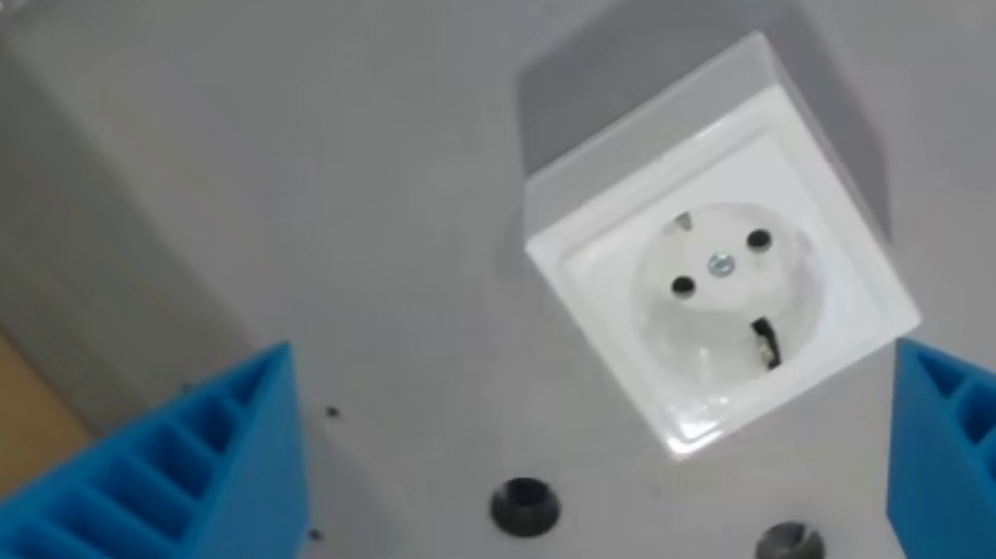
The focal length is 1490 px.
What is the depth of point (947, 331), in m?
0.362
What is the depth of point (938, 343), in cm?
36.3
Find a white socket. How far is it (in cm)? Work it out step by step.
Position in the image: (706, 242)
Edges: (629, 117), (797, 396)
Size in pixels = √((797 - 629)² + (396 - 117)²) = 326 px
True size ≈ 7.2 cm
Distance from the camera = focal length × true size / size in pixels = 1490 × 7.2 / 326 = 32.9 cm
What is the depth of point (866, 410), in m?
0.371
